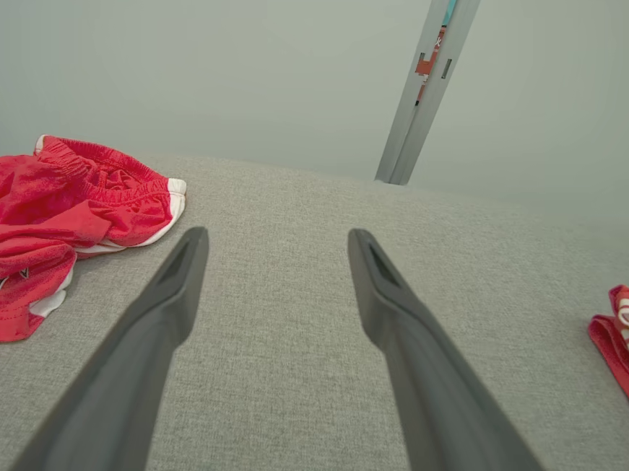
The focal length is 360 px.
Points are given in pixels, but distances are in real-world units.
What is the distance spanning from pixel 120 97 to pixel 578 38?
0.86 meters

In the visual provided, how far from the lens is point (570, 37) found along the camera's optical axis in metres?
0.65

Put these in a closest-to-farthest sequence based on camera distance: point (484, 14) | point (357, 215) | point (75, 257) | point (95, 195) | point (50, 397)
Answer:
point (50, 397) → point (75, 257) → point (95, 195) → point (357, 215) → point (484, 14)

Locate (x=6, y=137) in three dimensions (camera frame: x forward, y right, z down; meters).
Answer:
(0.690, -0.690, -0.220)

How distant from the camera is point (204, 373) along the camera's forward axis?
195 mm

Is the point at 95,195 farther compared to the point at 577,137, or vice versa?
the point at 577,137

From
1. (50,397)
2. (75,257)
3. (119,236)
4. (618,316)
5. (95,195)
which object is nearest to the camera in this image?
(50,397)

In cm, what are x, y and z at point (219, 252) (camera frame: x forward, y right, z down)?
(27.5, -7.5, 1.4)

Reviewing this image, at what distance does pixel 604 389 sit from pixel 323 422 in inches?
7.52

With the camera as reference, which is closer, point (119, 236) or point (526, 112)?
point (119, 236)

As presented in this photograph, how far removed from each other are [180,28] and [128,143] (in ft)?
0.87

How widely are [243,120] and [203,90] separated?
0.322 ft

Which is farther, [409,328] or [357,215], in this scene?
[357,215]

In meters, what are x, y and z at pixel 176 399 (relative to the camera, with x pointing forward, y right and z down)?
(0.181, -0.072, 0.087)

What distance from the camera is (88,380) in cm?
5.7

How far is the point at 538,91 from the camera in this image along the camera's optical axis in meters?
0.70

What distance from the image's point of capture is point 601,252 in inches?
16.50

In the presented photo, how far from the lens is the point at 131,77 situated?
641mm

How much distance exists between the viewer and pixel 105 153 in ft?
1.09

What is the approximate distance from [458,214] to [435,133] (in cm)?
37.7

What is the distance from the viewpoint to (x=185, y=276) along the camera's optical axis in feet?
0.27

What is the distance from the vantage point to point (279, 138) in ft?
2.38

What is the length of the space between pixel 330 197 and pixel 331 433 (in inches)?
9.80
